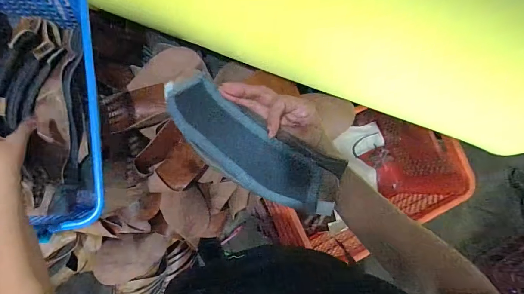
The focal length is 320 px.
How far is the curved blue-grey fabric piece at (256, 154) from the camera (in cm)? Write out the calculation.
Edges: (166, 96), (334, 199)
Physical size ~ 23.8 cm
Size in pixels = sqrt((334 - 166)**2 + (199 - 96)**2) = 197 px
Distance from the camera = focal length * physical size / size in pixels = 320 * 23.8 / 197 = 38.7 cm
